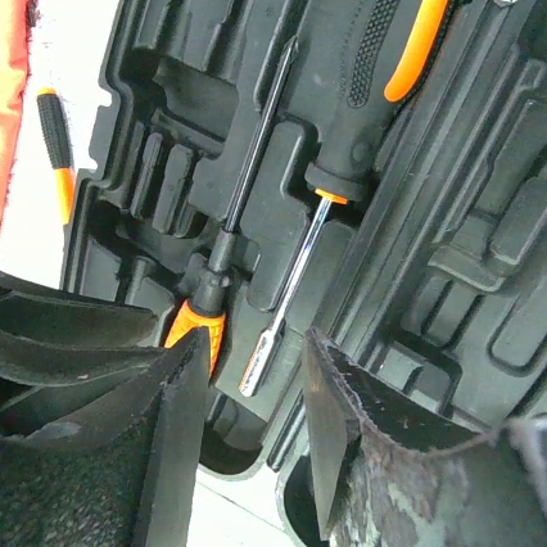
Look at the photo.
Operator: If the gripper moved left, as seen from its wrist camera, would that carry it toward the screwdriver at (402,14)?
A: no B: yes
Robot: A
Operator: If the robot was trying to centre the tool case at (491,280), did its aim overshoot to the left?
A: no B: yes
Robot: B
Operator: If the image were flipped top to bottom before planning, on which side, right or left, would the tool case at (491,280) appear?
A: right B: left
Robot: A
